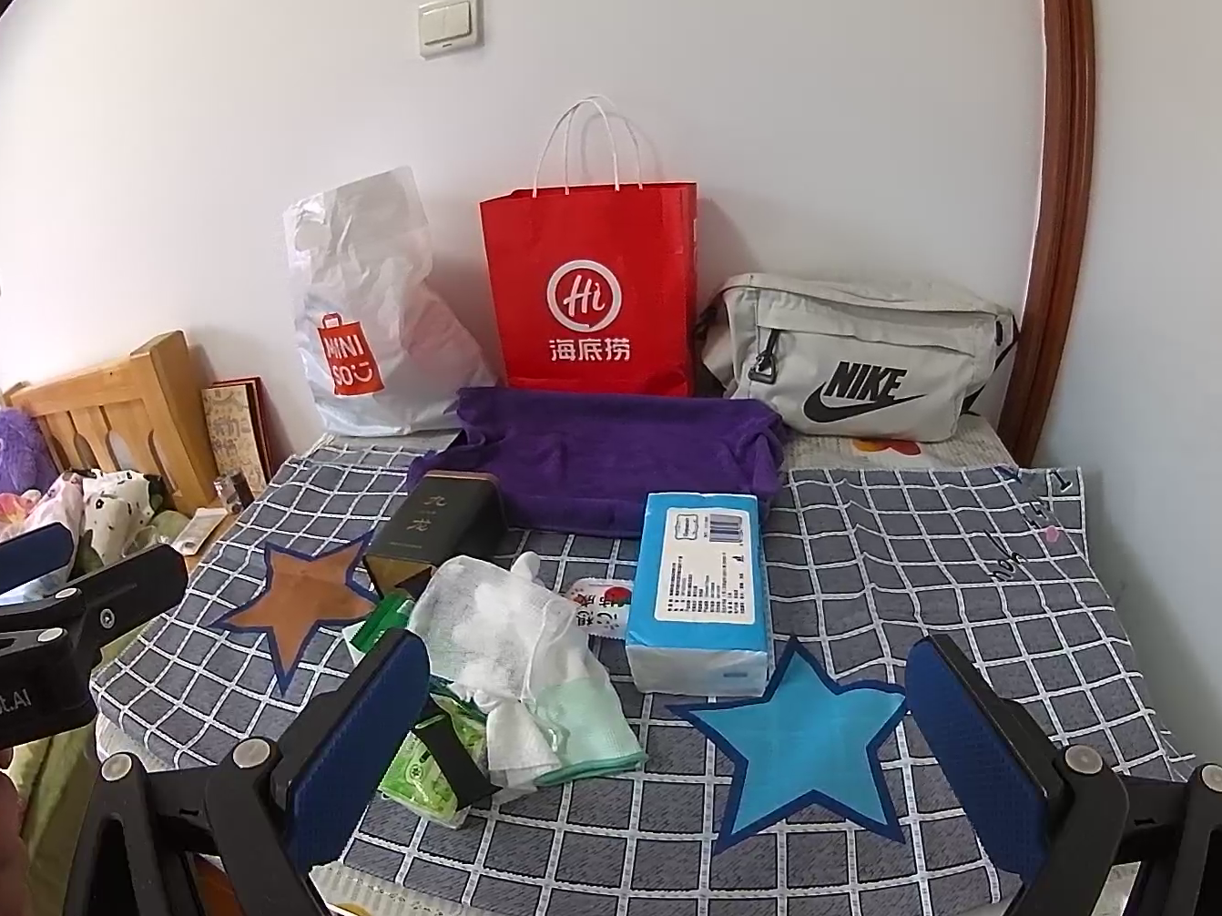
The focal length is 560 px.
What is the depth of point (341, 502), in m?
0.55
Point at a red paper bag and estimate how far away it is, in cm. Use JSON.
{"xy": [593, 271], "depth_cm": 58.6}
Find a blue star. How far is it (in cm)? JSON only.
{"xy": [805, 744], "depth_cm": 32.3}
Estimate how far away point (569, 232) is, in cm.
56.3
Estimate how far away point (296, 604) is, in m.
0.42
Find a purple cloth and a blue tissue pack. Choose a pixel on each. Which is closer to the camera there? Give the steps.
Purple cloth: pixel (573, 460), depth ≈ 60.2 cm
Blue tissue pack: pixel (699, 636), depth ≈ 33.9 cm
Compare the depths: 33.9 < 60.2
Closer: blue tissue pack
